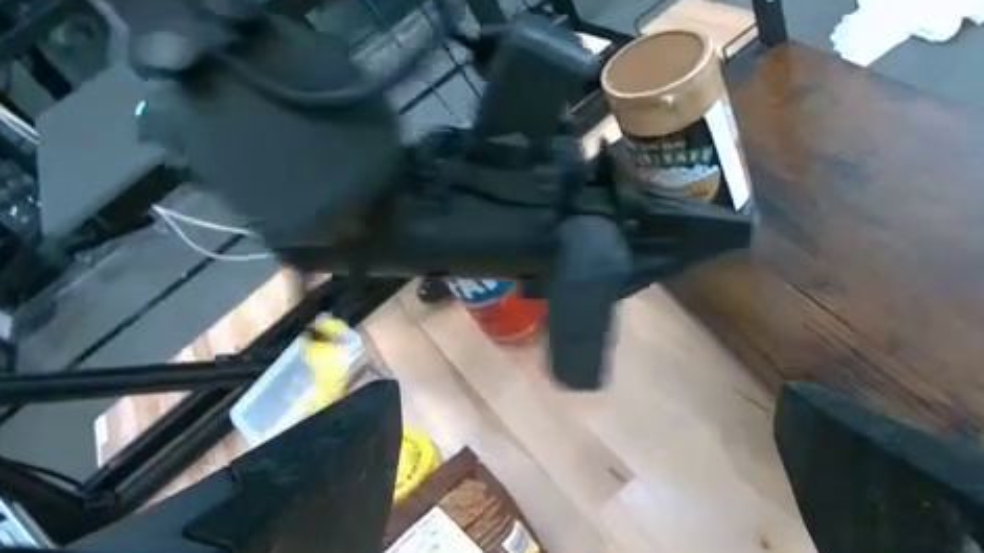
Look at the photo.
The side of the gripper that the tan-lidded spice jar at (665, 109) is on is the right.
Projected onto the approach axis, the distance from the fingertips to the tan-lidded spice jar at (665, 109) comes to 25.2 cm.
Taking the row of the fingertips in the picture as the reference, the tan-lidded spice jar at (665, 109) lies above it.
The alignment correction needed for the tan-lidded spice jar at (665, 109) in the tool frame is 5.6 cm right and 2.3 cm up.
